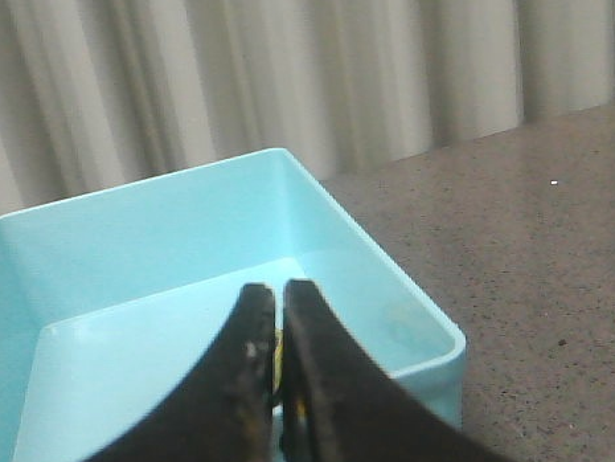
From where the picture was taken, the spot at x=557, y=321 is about 45 cm away.
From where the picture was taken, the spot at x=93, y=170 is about 71 cm away.
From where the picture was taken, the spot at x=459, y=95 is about 80 cm away.
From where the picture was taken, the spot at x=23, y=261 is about 51 cm away.
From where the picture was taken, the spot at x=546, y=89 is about 82 cm away.
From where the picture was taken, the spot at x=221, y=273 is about 56 cm away.
